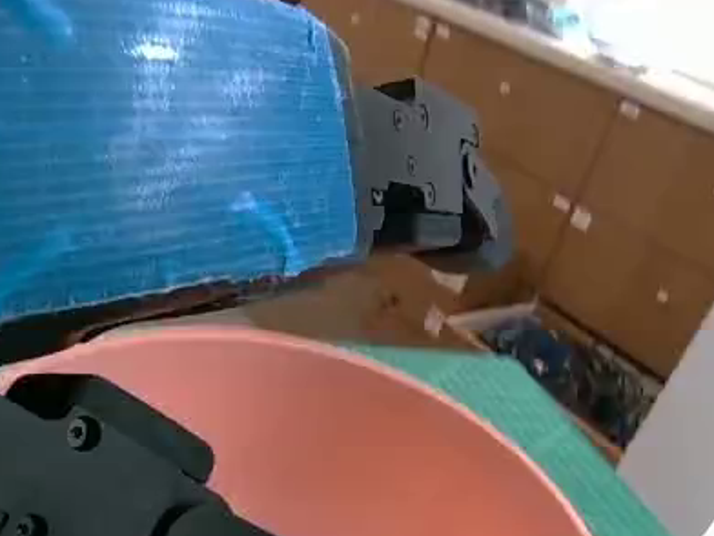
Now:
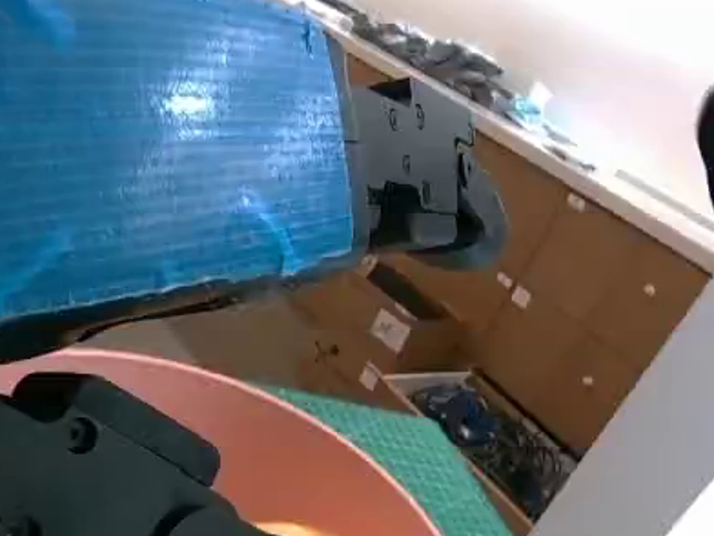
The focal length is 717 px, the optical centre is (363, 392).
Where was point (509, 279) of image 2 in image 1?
[566, 202]
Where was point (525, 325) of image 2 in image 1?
[589, 247]
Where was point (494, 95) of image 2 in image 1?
[528, 9]
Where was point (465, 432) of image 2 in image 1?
[539, 366]
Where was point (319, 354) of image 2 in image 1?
[381, 305]
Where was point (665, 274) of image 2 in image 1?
out of view
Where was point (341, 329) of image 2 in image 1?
[399, 277]
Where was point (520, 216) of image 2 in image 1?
[571, 133]
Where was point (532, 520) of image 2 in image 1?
[620, 448]
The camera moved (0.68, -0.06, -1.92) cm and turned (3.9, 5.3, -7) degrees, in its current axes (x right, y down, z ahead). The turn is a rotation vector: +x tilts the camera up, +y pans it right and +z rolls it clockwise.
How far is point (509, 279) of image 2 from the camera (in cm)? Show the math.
Match in image 1: (566, 202)
Lens distortion: small
Without the rotation = (566, 202) rotated by (-3.9, -5.3, 7) degrees = (512, 278)
Shift in x = 512 − 509 = 3 px, too small to triangulate
Depth by eye ≈ 180.9 cm
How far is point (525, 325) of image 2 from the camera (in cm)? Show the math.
Match in image 1: (589, 247)
Lens distortion: small
Without the rotation = (589, 247) rotated by (-3.9, -5.3, 7) degrees = (529, 324)
Shift in x = 529 − 525 = 4 px, too small to triangulate
Depth by eye ≈ 178.1 cm
